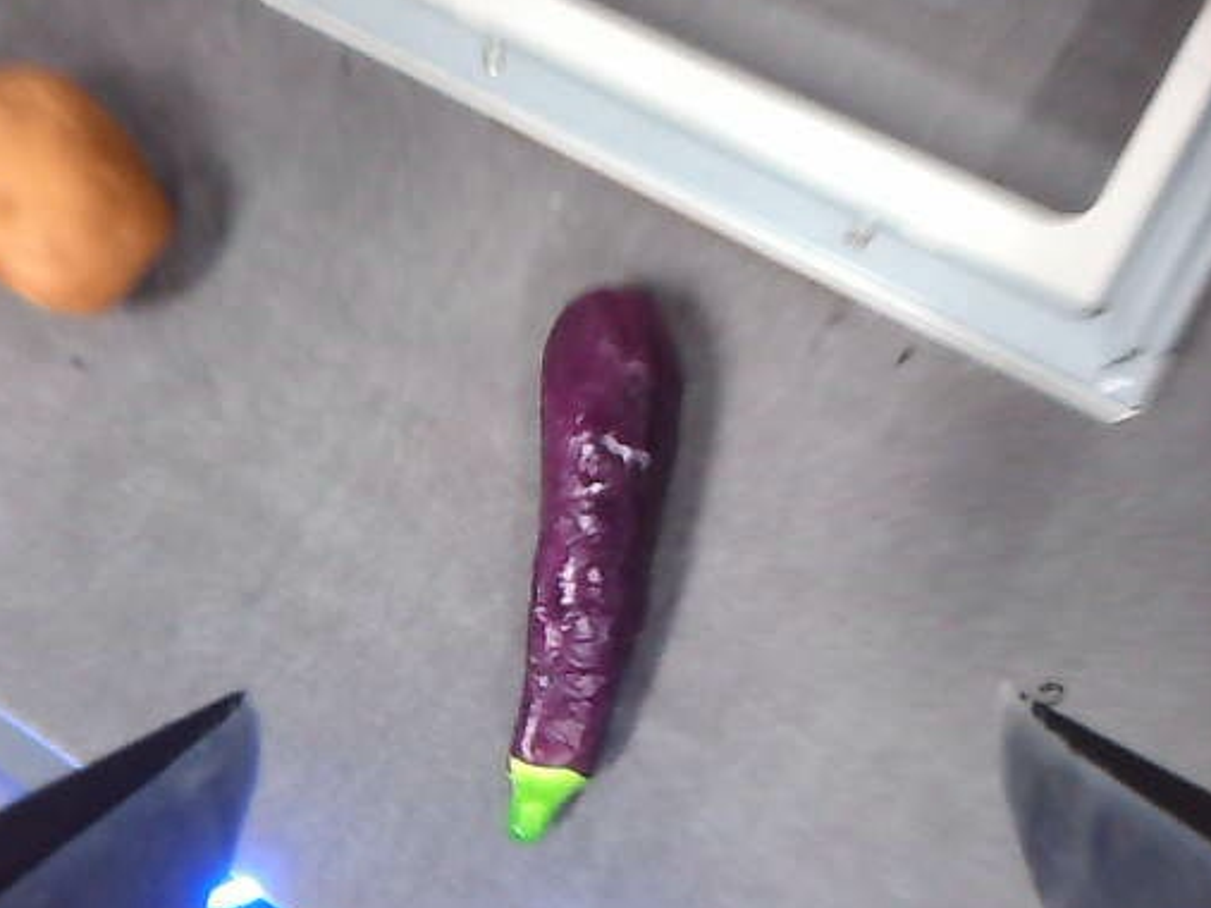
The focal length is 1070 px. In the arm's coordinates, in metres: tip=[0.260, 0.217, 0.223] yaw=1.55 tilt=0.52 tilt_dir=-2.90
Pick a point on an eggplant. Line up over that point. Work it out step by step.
Eggplant: pixel (610, 383)
Spot straight below the gripper: (739, 695)
Offset right in the picture ~ -0.037 m
Offset up in the picture ~ 0.090 m
Picture right, in the arm's axes = (cos(yaw), sin(yaw)) = (cos(1.55), sin(1.55)) = (0.021, 1.000)
Picture up, in the arm's axes = (-sin(yaw), cos(yaw)) = (-1.000, 0.021)
Move = offset right * picture right + offset up * picture up = -0.037 * (0.021, 1.000) + 0.090 * (-1.000, 0.021) = (-0.091, -0.035) m
Target = tip + move = (0.260, 0.217) + (-0.091, -0.035) = (0.169, 0.182) m
Distance to move = sqrt((-0.091)**2 + (-0.035)**2) = 0.097 m
Lined up to begin with (within 0.02 m)? 0.097 >= 0.02, so no
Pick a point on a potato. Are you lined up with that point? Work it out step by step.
Potato: pixel (46, 194)
Spot straight below the gripper: (739, 695)
Offset right in the picture ~ -0.208 m
Offset up in the picture ~ 0.148 m
Picture right, in the arm's axes = (cos(yaw), sin(yaw)) = (cos(1.55), sin(1.55)) = (0.021, 1.000)
Picture up, in the arm's axes = (-sin(yaw), cos(yaw)) = (-1.000, 0.021)
Move = offset right * picture right + offset up * picture up = -0.208 * (0.021, 1.000) + 0.148 * (-1.000, 0.021) = (-0.152, -0.205) m
Target = tip + move = (0.260, 0.217) + (-0.152, -0.205) = (0.108, 0.012) m
Distance to move = sqrt((-0.152)**2 + (-0.205)**2) = 0.255 m
Lined up (within 0.02 m)? 0.255 >= 0.02, so no
